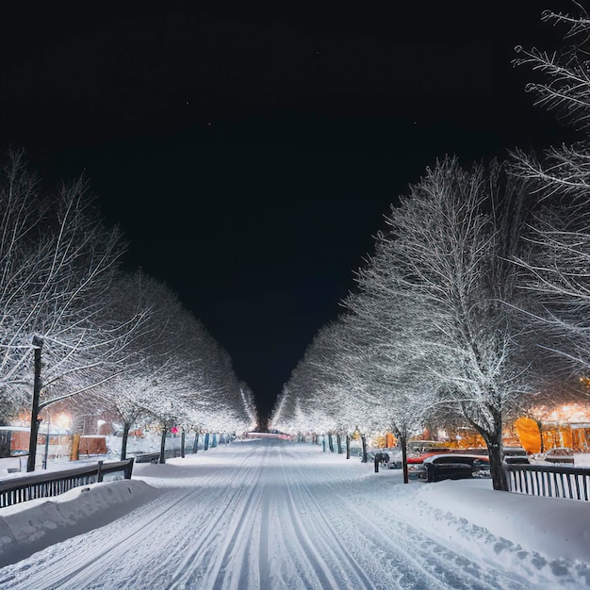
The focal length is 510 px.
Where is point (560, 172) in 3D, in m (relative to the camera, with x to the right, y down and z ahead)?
(4.98, -2.31, 9.65)

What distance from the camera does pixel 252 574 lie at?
7.68 m

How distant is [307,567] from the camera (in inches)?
319

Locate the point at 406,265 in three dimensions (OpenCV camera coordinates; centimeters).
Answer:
(384, -102, 1767)

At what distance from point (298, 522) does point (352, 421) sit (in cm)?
2141

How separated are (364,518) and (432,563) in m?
4.75

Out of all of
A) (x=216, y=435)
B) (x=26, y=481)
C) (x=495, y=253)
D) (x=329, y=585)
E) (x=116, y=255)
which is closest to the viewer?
(x=329, y=585)

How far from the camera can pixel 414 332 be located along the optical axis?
15461 mm

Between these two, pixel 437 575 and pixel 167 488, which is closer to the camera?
pixel 437 575

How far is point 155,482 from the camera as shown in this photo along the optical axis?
22.5 metres

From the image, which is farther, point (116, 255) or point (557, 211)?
point (116, 255)

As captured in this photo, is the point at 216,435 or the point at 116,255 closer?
the point at 116,255

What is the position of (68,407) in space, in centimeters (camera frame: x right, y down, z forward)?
(-1647, 818, 3738)

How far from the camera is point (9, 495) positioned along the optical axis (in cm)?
1149

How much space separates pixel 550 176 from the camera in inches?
342

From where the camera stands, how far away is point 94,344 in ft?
53.2

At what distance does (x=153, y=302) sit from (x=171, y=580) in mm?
26002

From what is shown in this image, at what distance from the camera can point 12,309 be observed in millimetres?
14609

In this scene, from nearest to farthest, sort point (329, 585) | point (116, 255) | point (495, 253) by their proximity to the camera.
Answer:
1. point (329, 585)
2. point (495, 253)
3. point (116, 255)

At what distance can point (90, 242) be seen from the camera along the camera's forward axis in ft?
59.1

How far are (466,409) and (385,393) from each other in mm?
6409

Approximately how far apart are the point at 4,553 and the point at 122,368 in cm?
1067

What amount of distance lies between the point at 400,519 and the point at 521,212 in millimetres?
9344
